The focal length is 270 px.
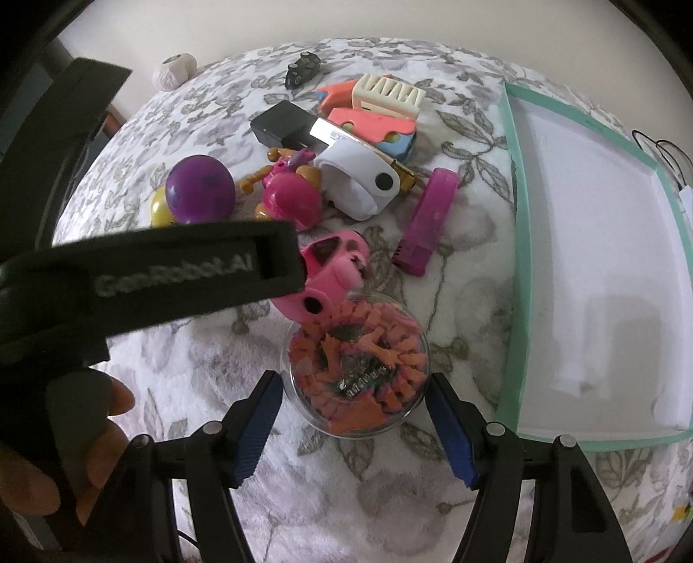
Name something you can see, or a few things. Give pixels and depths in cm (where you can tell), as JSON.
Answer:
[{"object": "clear jar", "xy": [357, 368]}, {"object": "teal tray", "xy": [521, 243], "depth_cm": 12.6}]

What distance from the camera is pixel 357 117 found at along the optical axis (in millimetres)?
162

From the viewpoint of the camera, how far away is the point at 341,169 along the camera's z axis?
0.13 metres

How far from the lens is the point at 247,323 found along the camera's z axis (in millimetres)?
155

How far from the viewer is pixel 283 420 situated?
5.33 inches

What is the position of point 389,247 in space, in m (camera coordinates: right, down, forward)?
(0.022, -0.034, 0.154)

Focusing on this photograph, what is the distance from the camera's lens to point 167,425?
0.14 metres

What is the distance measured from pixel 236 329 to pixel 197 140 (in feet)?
0.84

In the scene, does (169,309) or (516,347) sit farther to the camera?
(516,347)

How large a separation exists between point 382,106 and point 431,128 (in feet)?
0.17

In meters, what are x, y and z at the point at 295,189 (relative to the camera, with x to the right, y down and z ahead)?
(-0.031, -0.065, 0.137)

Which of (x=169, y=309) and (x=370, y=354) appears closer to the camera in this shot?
(x=169, y=309)

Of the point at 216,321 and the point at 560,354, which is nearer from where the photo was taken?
the point at 560,354

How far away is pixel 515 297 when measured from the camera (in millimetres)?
129

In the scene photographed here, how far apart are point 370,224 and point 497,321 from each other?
0.312 feet

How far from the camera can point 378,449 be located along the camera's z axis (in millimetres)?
123

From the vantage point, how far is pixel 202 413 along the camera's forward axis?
0.470 ft

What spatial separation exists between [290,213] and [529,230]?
0.425ft
